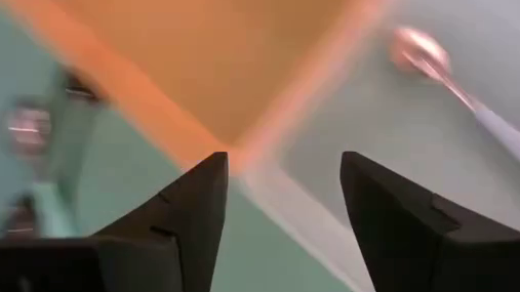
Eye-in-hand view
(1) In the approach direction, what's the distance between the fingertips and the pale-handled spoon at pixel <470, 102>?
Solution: Along the tool axis, the pale-handled spoon at pixel <470, 102> sits beyond the tool tip by 4.4 in.
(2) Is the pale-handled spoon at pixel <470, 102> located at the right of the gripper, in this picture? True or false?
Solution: True.
